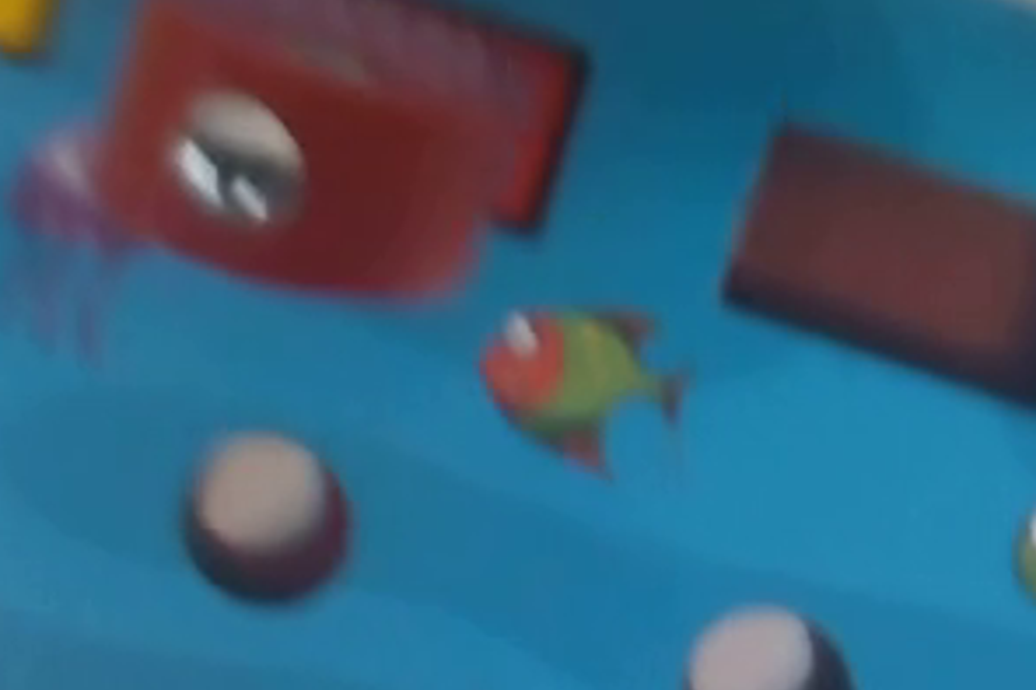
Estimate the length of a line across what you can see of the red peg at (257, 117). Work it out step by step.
True size ≈ 2.2 cm
Edges: (122, 79), (495, 185)
Size in the image = sqrt((495 - 122)^2 + (185 - 79)^2) = 388 px
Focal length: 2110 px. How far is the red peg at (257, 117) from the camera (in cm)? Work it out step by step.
Depth = focal length * true size / size in the image = 2110 * 2.2 / 388 = 12.0 cm
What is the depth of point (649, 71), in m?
0.152
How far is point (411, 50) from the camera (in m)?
0.134
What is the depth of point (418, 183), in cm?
12.2
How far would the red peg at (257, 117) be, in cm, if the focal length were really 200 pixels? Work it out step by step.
Depth = focal length * true size / size in the image = 200 * 2.2 / 388 = 1.1 cm
